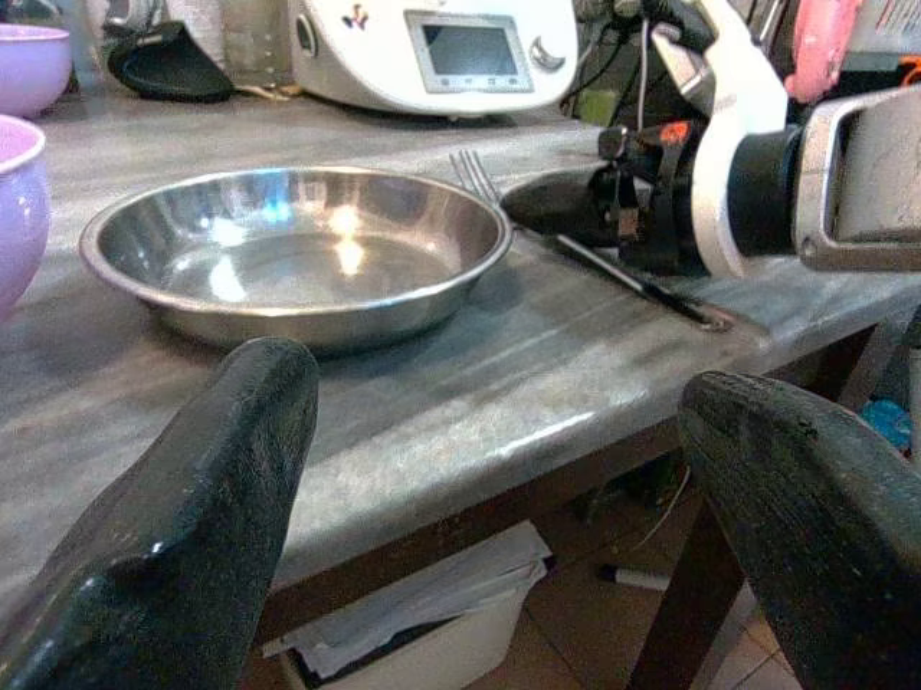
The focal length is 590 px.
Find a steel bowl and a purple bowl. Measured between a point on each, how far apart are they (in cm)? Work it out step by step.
Steel bowl: at (340, 259), depth ≈ 26.8 cm
Purple bowl: at (23, 183), depth ≈ 16.8 cm
Offset across the image ≈ 7.0 cm
Depth offset = 26.8 - 16.8 = 10.0 cm
Distance = sqrt(offset across the image^2 + depth offset^2) = sqrt(7.0^2 + 10.0^2) = 12.2 cm
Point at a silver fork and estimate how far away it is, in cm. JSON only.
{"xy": [471, 173], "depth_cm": 42.2}
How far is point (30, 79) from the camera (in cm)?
46.2
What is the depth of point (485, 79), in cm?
55.8
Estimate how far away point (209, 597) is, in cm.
6.2
